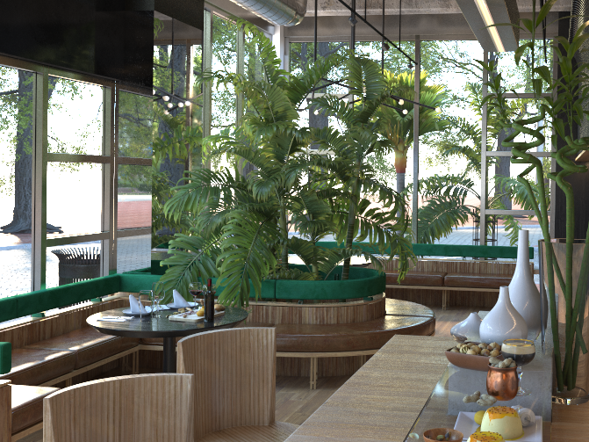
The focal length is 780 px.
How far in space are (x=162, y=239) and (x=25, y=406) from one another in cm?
315

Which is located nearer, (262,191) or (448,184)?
(262,191)

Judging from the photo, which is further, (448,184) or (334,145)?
(448,184)

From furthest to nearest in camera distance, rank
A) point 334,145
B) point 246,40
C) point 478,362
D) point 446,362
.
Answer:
point 246,40
point 334,145
point 446,362
point 478,362

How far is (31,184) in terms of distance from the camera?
21.8 ft

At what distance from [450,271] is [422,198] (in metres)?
1.11

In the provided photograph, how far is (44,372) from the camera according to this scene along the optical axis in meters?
5.74

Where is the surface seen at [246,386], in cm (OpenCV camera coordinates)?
(-19, 69, 340)

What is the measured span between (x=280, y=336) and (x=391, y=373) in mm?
3729

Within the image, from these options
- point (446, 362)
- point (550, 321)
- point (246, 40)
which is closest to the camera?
point (550, 321)

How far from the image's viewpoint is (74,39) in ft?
22.4

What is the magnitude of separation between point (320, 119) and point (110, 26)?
14.9 ft

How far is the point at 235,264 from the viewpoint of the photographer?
22.5 ft

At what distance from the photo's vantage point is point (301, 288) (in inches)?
275

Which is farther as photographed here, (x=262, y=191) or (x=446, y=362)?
(x=262, y=191)

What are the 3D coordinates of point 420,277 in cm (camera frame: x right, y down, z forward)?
(167, 76, 1035)

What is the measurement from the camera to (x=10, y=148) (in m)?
6.39

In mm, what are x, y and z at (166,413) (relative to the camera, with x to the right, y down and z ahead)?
(-402, 618, 2649)

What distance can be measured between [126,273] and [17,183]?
151cm

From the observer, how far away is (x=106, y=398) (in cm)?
260

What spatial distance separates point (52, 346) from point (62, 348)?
0.36 ft

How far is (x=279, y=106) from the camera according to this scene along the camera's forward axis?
7568 millimetres

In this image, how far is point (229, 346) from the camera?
3.39 meters
